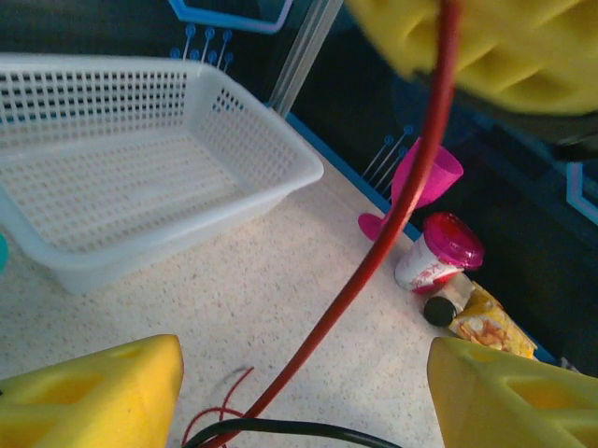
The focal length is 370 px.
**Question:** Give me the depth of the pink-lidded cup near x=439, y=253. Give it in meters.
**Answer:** 0.479 m

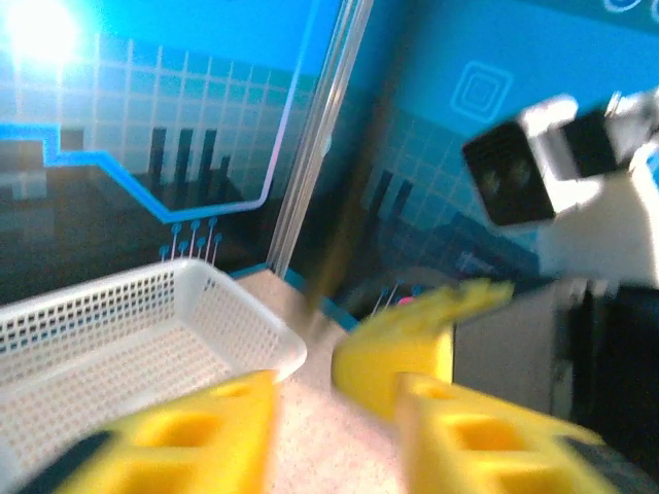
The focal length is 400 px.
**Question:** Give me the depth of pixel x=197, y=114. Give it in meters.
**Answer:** 0.581 m

